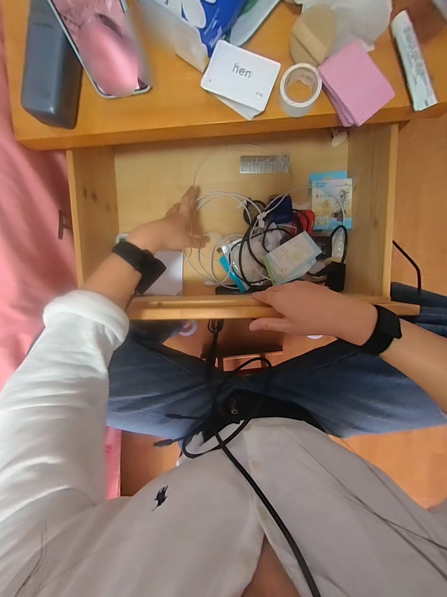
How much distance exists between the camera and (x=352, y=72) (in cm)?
27.4

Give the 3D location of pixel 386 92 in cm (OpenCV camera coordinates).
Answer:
(21.1, -26.5, 27.5)

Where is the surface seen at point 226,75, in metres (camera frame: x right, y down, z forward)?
(0.004, -0.298, 0.285)

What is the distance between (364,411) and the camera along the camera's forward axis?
0.362 m

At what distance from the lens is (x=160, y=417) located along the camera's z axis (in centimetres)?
41.3

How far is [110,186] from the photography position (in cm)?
49.7

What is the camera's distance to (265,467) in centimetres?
26.2

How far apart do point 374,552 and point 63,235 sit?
59.8 cm

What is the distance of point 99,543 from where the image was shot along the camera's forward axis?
0.179 metres

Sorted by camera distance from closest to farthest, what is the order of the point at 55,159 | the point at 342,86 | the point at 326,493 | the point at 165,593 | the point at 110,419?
1. the point at 165,593
2. the point at 326,493
3. the point at 342,86
4. the point at 110,419
5. the point at 55,159

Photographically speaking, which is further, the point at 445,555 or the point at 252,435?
the point at 252,435

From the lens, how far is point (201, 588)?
16.5 centimetres

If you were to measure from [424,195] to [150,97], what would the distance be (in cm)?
91.0

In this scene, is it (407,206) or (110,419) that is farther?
(407,206)

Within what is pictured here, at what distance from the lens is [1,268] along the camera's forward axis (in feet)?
1.097

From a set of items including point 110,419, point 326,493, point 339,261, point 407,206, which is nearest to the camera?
point 326,493

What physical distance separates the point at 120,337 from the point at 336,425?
1.379 feet

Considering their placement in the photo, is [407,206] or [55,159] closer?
[55,159]

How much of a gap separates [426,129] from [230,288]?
0.906m

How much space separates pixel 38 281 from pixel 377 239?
0.604 meters

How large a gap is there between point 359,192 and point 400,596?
542mm

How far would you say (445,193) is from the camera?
72.0cm

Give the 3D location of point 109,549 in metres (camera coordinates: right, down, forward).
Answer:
(-0.095, 0.209, 0.177)
